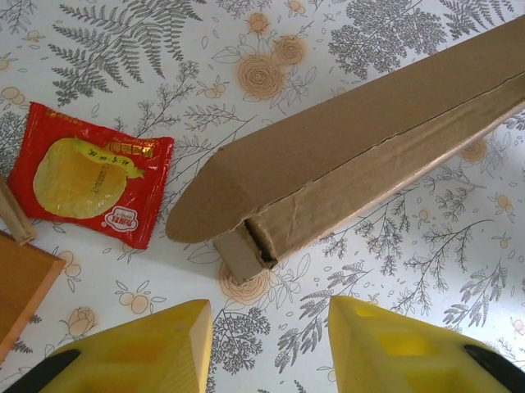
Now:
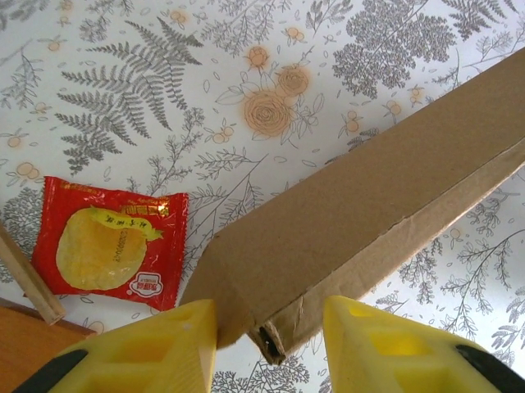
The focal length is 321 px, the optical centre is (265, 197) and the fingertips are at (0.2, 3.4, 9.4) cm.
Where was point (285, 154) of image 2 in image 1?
[273, 118]
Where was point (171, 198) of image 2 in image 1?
[157, 141]
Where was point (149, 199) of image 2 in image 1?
[135, 139]
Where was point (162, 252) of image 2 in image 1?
[142, 191]
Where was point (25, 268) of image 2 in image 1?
[1, 186]
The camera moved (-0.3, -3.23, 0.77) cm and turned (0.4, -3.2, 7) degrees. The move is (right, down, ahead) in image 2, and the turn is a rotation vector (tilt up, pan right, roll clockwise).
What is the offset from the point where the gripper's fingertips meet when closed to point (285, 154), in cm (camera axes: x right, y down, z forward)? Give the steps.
Same point in image 1: (273, 118)
Lens distortion: small
Without the rotation = (273, 118) rotated by (-0.4, 3.2, -7) degrees = (281, 119)
Disparity in y = 119 − 154 = -35 px
Pixels from centre = 119 − 197 = -78 px
Depth = (focal length × move down − pixels from centre × move ahead) / disparity = (321 × (-3.23) − (-78) × 0.77) / (-35) = (-1036.83 − (-60.06)) / (-35) = -976.77 / (-35) = 27.9 cm
Right of the camera = (x − centre x) × depth / focal length = (285 − 265) × 27.9 / 321 = 1.7 cm
Down from the camera = (y − centre y) × depth / focal length = (154 − 197) × 27.9 / 321 = -3.7 cm
From the fingertips = (right, down, depth) − fingertips = (1.7, -3.7, 27.9) − (0.2, 3.4, 9.4) = (1.5, -7.1, 18.5) cm
Is that point where the fingertips would close? no
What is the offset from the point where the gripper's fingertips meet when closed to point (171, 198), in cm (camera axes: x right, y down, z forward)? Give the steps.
Same point in image 1: (157, 141)
Lens distortion: small
Without the rotation = (157, 141) rotated by (-0.4, 3.2, -7) degrees = (171, 156)
Disparity in y = 156 − 198 = -42 px
Pixels from centre = 156 − 197 = -41 px
Depth = (focal length × move down − pixels from centre × move ahead) / disparity = (321 × (-3.23) − (-41) × 0.77) / (-42) = (-1036.83 − (-31.57)) / (-42) = -1005.26 / (-42) = 23.9 cm
Right of the camera = (x − centre x) × depth / focal length = (171 − 265) × 23.9 / 321 = -7.0 cm
Down from the camera = (y − centre y) × depth / focal length = (198 − 197) × 23.9 / 321 = 0.1 cm
From the fingertips = (right, down, depth) − fingertips = (-7.0, 0.1, 23.9) − (0.2, 3.4, 9.4) = (-7.2, -3.3, 14.5) cm
Is that point where the fingertips would close? no
